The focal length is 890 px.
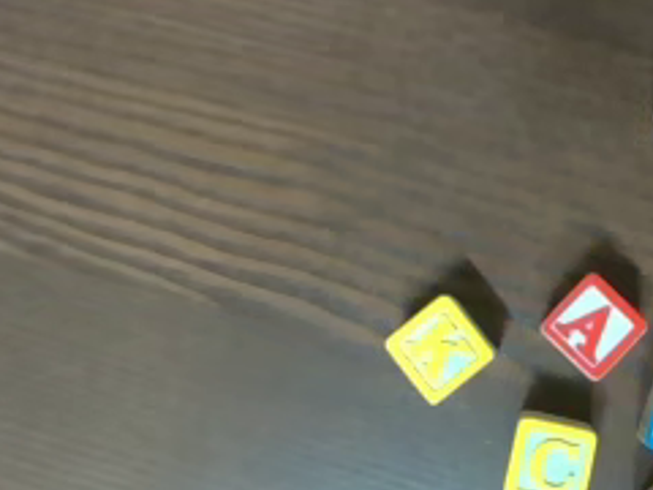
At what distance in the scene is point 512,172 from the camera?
0.354 m

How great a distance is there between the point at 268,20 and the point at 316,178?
7.0 centimetres

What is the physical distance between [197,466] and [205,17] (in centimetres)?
18.5

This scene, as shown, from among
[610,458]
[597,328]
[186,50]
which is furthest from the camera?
[186,50]

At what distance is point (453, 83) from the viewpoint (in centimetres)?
36.3

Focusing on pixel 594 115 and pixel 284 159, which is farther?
pixel 284 159

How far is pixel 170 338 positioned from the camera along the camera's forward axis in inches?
14.92

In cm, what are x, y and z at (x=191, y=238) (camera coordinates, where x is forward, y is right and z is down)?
(38.1, -5.2, -0.2)

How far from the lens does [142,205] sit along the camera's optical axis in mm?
387

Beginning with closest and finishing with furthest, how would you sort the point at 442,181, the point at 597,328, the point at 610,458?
1. the point at 597,328
2. the point at 610,458
3. the point at 442,181

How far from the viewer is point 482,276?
35.2 centimetres

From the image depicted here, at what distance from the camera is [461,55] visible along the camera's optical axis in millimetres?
364

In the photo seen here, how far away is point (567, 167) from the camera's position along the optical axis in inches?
13.74

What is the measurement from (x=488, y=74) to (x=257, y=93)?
0.314 feet

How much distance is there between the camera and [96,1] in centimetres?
40.1

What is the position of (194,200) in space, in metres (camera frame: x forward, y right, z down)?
(0.383, -0.051, -0.018)

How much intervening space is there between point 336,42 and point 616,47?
0.115m

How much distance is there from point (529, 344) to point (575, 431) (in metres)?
0.047

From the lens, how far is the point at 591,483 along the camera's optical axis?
33.4 cm

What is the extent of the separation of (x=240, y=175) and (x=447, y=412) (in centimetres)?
12.9

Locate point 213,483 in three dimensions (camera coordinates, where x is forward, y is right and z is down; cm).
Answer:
(36.9, -4.4, 9.6)

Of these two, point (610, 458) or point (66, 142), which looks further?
point (66, 142)

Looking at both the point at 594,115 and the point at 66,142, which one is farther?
the point at 66,142
